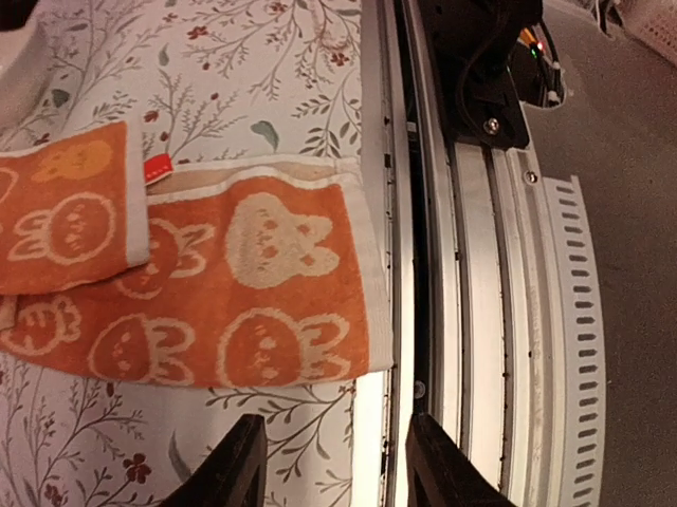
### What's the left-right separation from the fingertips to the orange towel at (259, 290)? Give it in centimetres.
3.8 cm left, approximately.

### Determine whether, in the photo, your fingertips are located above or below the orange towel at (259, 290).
In the photo, the fingertips are below the orange towel at (259, 290).

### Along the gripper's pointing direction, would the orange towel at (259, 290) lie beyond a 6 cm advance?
yes

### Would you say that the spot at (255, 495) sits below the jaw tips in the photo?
Yes.

